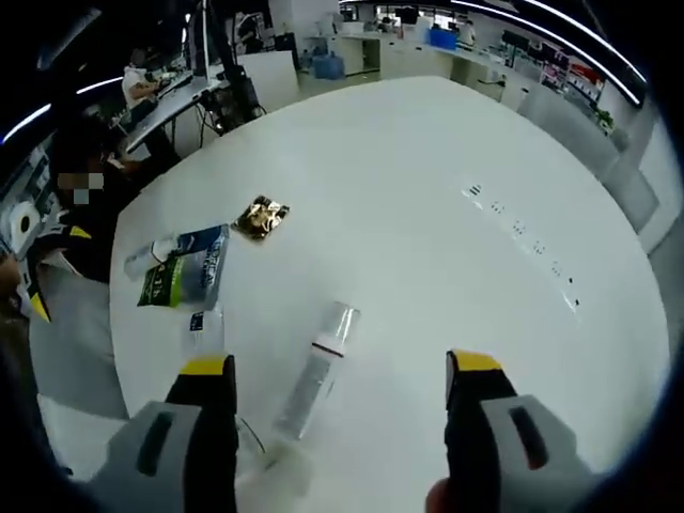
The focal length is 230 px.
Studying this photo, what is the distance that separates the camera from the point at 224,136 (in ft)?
1.406

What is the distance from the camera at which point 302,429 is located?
0.426 ft

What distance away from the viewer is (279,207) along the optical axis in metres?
0.281

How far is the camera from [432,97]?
18.24 inches

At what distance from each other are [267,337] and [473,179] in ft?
1.138

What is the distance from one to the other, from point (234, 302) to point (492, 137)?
0.556m

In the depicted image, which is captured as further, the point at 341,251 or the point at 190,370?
the point at 341,251

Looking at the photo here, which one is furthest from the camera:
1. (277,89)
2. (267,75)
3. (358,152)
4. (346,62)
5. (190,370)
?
(346,62)

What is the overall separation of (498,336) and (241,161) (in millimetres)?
456

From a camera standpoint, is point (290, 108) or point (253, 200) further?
point (290, 108)

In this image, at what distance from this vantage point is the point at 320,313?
20.6 centimetres

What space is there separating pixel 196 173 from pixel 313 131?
0.813 ft

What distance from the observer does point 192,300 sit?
21.9cm

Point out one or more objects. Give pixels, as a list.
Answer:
- tall clear bottle (316, 374)

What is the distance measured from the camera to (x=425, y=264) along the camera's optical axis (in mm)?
222

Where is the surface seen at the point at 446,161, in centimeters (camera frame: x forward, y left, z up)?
(30.7, -16.9, 15.0)

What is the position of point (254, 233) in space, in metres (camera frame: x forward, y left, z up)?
(0.263, 0.105, 0.027)

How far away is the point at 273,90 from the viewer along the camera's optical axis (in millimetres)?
1493
